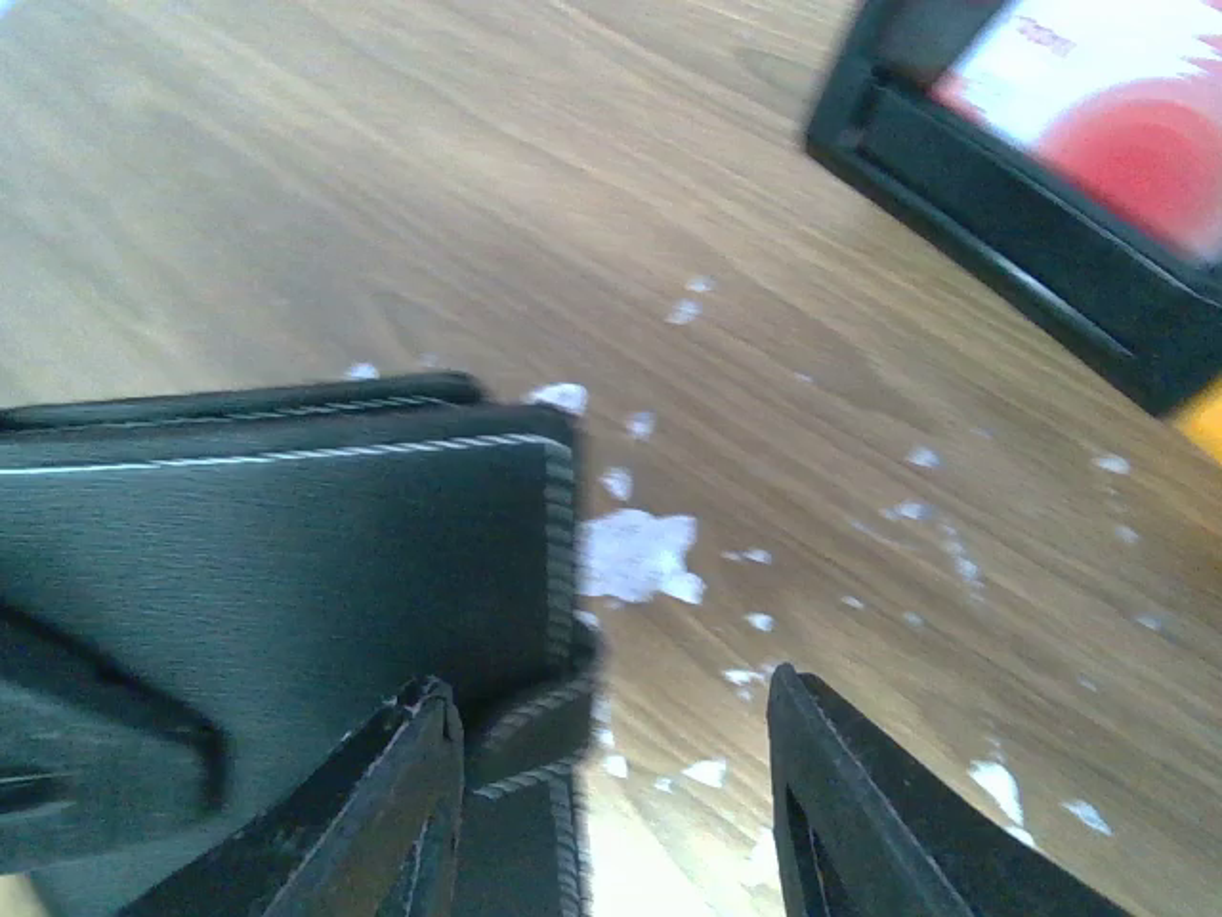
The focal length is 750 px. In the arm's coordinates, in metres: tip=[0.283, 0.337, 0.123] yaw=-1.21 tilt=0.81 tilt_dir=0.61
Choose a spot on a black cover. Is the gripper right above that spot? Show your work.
Black cover: pixel (270, 558)
Where the gripper would land: (617, 718)
Offset right in the picture ~ -0.033 m
Offset up in the picture ~ 0.018 m
Picture right, in the arm's axes = (cos(yaw), sin(yaw)) = (cos(-1.21), sin(-1.21)) = (0.353, -0.936)
Picture up, in the arm's axes = (-sin(yaw), cos(yaw)) = (0.936, 0.353)
Move = offset right * picture right + offset up * picture up = -0.033 * (0.353, -0.936) + 0.018 * (0.936, 0.353) = (0.005, 0.037) m
New position = tip + move = (0.283, 0.337) + (0.005, 0.037) = (0.288, 0.374) m
Length of the move = sqrt(0.005**2 + 0.037**2) = 0.037 m
Lined up (within 0.02 m)? 0.037 >= 0.02, so no
